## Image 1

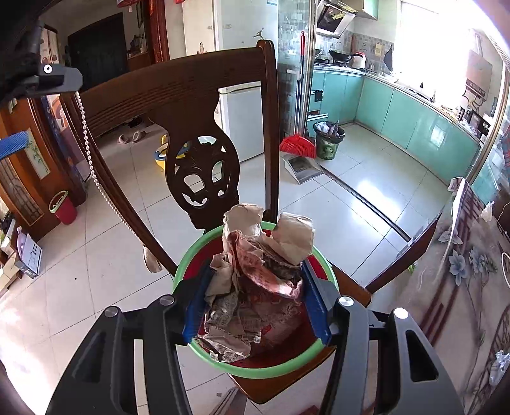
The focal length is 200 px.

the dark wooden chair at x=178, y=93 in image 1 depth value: 0.27 metres
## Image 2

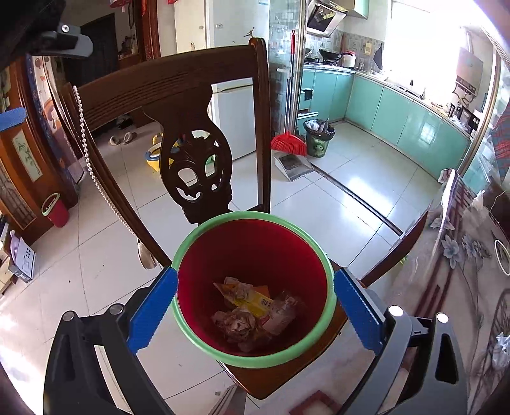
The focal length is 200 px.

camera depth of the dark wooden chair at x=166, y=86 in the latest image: 0.26 metres
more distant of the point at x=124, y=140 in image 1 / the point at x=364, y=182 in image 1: the point at x=124, y=140 in image 1
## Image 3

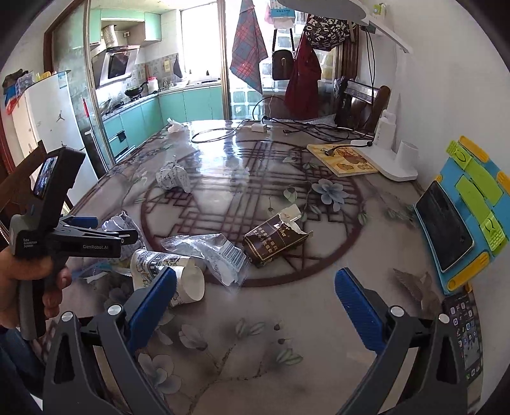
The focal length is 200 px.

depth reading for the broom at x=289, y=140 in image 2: 1.42 metres
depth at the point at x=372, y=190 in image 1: 1.39 metres
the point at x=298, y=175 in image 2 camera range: 1.48 metres
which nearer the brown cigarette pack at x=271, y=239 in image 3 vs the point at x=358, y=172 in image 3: the brown cigarette pack at x=271, y=239 in image 3
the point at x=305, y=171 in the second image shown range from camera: 1.52 metres
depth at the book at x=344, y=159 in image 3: 0.44 metres
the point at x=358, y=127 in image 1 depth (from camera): 2.20 metres
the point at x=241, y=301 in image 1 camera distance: 0.10 metres
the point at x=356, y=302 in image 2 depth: 0.08 metres
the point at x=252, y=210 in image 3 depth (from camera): 0.32 metres
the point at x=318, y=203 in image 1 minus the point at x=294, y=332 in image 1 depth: 0.97 metres
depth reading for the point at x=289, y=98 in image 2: 1.27 metres
